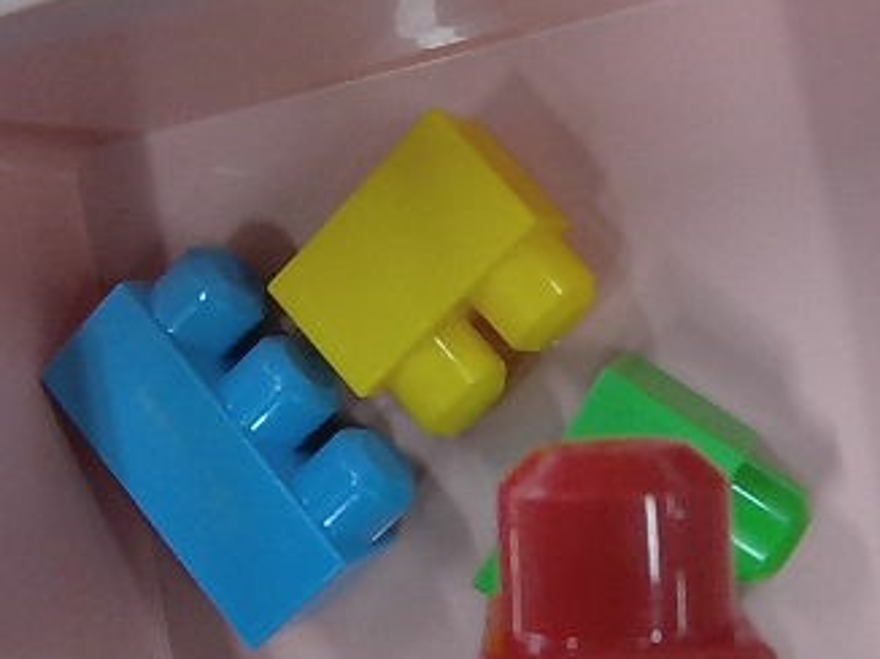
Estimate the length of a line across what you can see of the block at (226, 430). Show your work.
Actual size ≈ 9.5 cm
Edges: (114, 292), (341, 571)
Apparent size = √((341 - 114)² + (571 - 292)²) = 360 px
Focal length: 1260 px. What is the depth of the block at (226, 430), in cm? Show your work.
Depth = focal length · actual size / apparent size = 1260 · 9.5 / 360 = 33.2 cm
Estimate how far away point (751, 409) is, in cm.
31.1
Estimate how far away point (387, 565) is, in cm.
34.6
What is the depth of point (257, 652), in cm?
36.1
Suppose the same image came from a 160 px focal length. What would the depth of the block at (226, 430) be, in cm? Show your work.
Depth = focal length · actual size / apparent size = 160 · 9.5 / 360 = 4.2 cm
